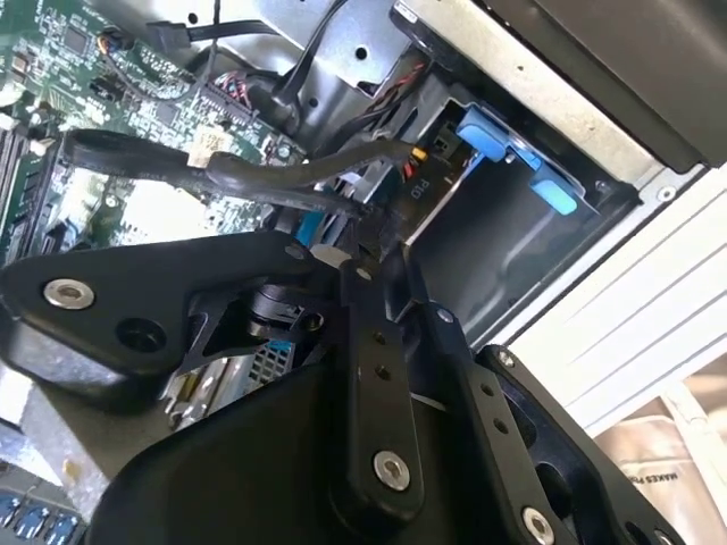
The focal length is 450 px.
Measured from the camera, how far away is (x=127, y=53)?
258mm

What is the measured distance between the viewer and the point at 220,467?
0.061 meters

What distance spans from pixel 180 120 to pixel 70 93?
2.62 inches

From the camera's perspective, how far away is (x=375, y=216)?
15.4cm

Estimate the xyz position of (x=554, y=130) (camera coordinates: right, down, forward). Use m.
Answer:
(0.055, -0.040, 0.127)

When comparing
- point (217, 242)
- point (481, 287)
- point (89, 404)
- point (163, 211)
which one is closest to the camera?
point (89, 404)

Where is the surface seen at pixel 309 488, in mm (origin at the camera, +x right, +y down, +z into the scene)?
(-8, 31, 64)

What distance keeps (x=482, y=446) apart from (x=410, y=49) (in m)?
0.160

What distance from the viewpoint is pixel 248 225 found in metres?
0.316

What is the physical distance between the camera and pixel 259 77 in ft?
0.837

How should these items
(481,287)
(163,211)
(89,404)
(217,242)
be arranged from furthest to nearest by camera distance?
(163,211), (481,287), (217,242), (89,404)

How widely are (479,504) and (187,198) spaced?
0.282 m

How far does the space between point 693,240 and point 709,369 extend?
419 millimetres

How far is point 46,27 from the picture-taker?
0.831ft

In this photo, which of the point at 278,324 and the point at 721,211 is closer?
the point at 278,324

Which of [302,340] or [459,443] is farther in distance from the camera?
[302,340]

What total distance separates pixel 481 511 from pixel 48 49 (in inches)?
12.71

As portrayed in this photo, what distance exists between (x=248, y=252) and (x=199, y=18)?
0.222 meters

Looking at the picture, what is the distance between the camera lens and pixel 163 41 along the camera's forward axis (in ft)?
0.737

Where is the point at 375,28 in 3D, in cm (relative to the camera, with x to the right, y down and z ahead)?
(0.5, -9.6, 17.7)

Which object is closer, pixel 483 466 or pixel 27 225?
pixel 483 466

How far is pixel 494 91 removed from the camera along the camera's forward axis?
0.141m

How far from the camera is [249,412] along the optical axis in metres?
0.071
